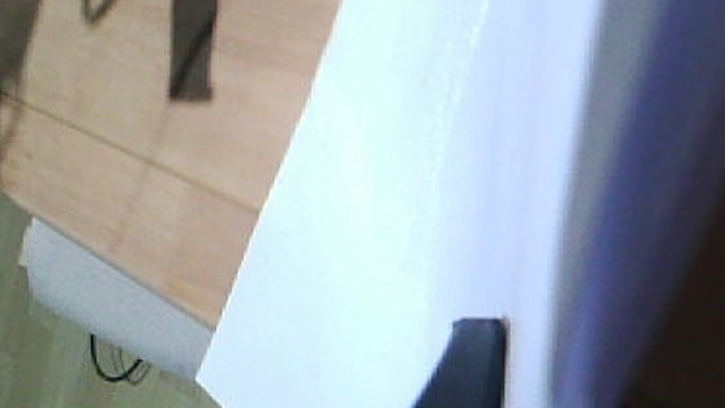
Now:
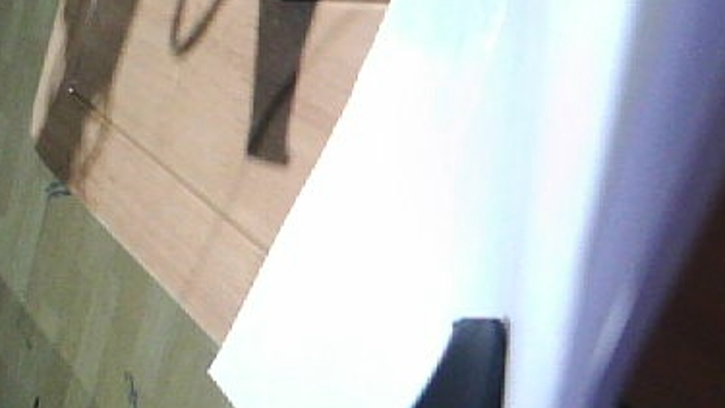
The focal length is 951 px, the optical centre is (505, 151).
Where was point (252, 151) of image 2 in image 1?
[175, 94]
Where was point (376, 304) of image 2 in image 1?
[310, 201]
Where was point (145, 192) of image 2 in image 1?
[65, 159]
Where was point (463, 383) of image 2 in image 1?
on the gripper
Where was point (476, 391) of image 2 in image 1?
on the gripper
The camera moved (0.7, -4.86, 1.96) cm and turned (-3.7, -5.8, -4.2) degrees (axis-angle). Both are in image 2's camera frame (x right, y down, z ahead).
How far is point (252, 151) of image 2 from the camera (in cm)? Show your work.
Same point in image 1: (175, 94)
Lens distortion: small
Corrected for the turn = (175, 94) rotated by (3.7, 5.8, 4.2) degrees = (285, 15)
Parallax in y = 15 - 151 = -136 px
Pixels from centre = 15 - 151 = -136 px
Depth = (focal length * move down - pixels from centre * move ahead) / parallax = (951 * (-4.86) - (-136) * 1.96) / (-136) = (-4621.86 - (-266.56)) / (-136) = -4355.3 / (-136) = 32.0 cm
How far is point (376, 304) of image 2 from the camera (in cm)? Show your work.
Same point in image 1: (310, 201)
Lens distortion: small
Corrected for the turn = (310, 201) rotated by (3.7, 5.8, 4.2) degrees = (408, 129)
Parallax in y = 129 - 304 = -175 px
Pixels from centre = 129 - 151 = -22 px
Depth = (focal length * move down - pixels from centre * move ahead) / parallax = (951 * (-4.86) - (-22) * 1.96) / (-175) = (-4621.86 - (-43.12)) / (-175) = -4578.74 / (-175) = 26.2 cm
